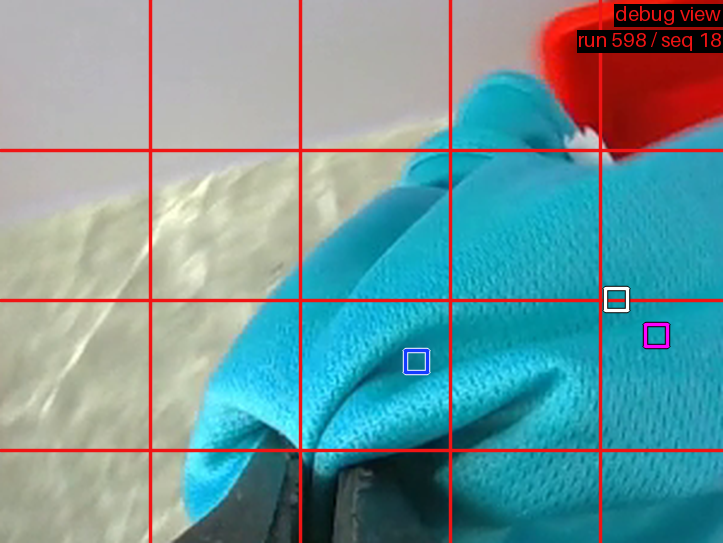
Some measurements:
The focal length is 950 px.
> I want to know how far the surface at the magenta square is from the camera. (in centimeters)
about 13.2 cm
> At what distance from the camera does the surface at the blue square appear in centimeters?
about 12.9 cm
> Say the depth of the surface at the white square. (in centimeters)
about 13.6 cm
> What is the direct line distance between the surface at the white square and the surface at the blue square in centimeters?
about 3.1 cm
